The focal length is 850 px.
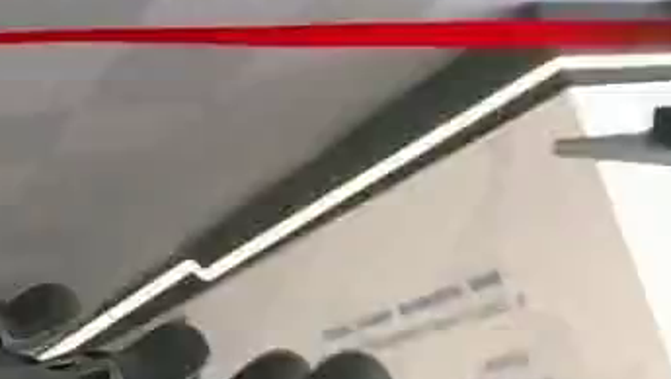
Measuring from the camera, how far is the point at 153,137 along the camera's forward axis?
3.375 metres

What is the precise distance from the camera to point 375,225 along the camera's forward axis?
3.940 meters

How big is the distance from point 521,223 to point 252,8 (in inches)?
55.52

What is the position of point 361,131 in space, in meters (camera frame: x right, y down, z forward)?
(0.102, -0.271, 4.025)

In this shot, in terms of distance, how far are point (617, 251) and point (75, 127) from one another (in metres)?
1.941

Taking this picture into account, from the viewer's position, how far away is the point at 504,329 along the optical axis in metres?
3.429

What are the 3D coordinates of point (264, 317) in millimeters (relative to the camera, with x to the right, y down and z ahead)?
(-397, 678, 4542)

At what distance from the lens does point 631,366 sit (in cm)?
307.1

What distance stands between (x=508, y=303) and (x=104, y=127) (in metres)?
1.676

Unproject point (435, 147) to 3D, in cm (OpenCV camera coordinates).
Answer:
(39.8, -18.0, 369.1)

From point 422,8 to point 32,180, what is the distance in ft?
5.657

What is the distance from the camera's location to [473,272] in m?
3.539

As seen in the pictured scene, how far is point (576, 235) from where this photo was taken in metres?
3.211

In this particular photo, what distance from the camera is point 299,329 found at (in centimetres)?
432.2

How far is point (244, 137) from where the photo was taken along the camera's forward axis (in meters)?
3.713

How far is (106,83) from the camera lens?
8.989ft

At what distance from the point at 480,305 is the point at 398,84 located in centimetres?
95.5
